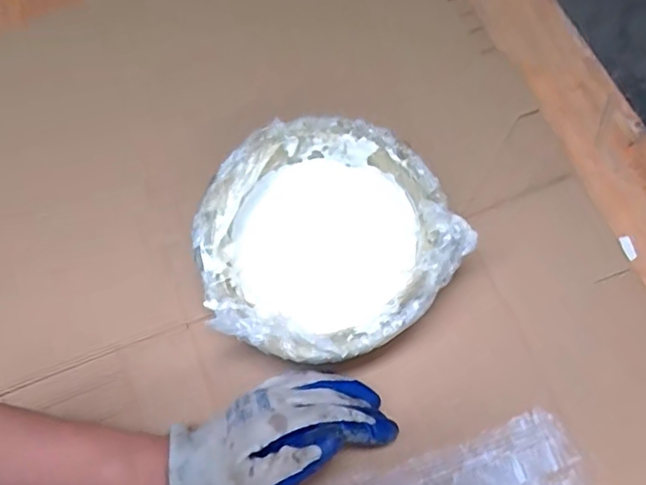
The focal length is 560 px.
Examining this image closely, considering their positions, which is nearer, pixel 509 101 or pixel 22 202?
pixel 509 101

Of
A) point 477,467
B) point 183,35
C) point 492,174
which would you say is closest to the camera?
point 477,467

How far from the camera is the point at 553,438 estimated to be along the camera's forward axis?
0.428 metres

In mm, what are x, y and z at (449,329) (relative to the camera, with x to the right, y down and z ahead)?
(105, 72, 462)

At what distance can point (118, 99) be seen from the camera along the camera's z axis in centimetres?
82.3

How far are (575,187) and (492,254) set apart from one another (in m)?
0.114

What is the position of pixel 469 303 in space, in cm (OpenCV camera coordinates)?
(12.2, 5.1, 46.5)

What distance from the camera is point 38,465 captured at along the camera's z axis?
0.341 meters

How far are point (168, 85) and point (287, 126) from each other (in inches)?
20.83

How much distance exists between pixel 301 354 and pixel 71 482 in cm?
16.6

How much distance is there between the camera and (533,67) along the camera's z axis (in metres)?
0.582

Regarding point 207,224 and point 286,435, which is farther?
point 207,224

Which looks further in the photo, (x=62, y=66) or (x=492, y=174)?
(x=62, y=66)

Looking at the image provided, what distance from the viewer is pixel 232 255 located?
17.77 inches

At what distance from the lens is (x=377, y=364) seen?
455 mm

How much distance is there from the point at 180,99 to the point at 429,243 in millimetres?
656

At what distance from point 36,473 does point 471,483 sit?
302 millimetres

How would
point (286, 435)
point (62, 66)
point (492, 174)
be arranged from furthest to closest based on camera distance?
point (62, 66) > point (492, 174) > point (286, 435)

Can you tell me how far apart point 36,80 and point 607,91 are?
2.110ft

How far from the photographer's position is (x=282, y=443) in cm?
37.1

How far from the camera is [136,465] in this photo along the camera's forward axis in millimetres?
371

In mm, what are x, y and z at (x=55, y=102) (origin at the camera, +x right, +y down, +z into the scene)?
(-341, -178, 710)

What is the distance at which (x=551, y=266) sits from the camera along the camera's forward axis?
47.2 cm
